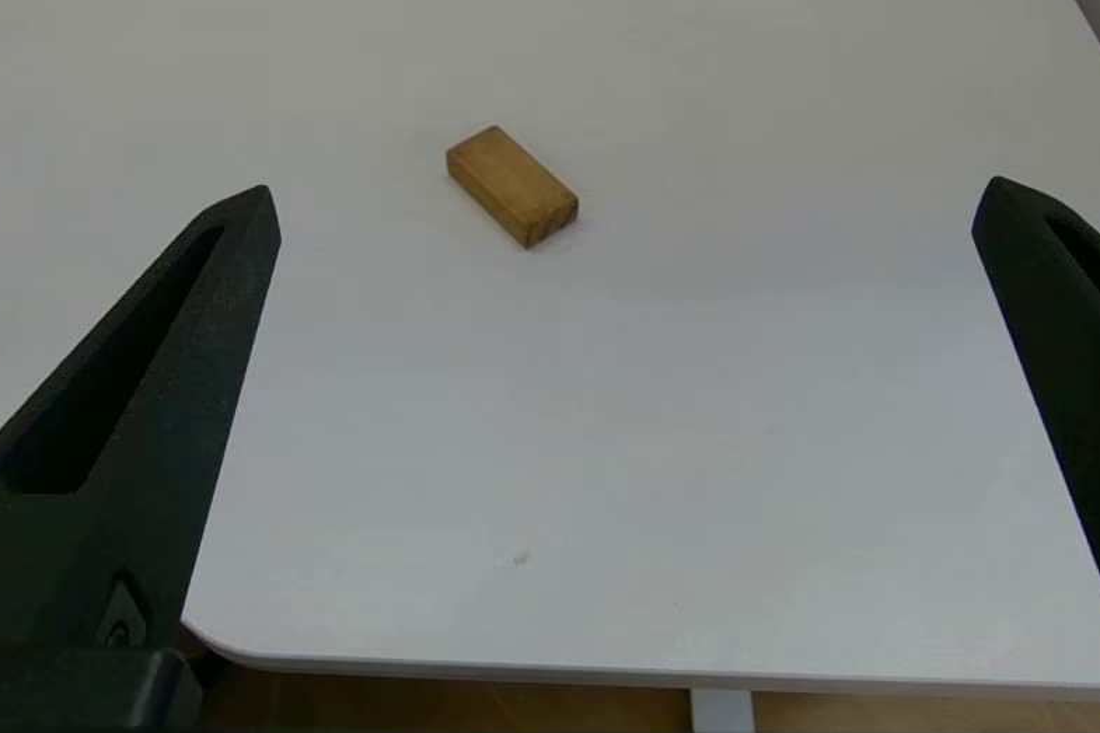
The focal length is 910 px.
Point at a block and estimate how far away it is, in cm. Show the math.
Pixel: (516, 189)
Opposite edges: (487, 209), (535, 160)
Size in the image = √((535 − 487)² + (209 − 160)²) = 69 px
Actual size ≈ 3.1 cm
Depth = focal length × actual size ÷ size in the image = 910 × 3.1 ÷ 69 = 40.9 cm
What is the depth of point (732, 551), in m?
0.30
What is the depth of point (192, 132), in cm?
44.1
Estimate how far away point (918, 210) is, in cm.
41.0
